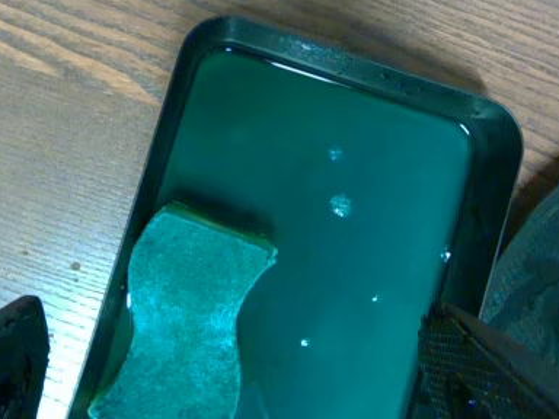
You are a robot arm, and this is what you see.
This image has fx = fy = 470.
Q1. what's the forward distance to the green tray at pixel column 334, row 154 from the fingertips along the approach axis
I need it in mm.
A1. 182

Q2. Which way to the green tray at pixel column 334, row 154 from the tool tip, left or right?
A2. right

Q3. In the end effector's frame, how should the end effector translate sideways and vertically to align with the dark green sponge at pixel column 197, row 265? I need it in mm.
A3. left: 19, down: 85

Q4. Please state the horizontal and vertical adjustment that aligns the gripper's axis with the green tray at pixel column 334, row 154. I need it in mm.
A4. right: 59, down: 50

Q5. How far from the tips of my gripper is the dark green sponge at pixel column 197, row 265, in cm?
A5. 15.1

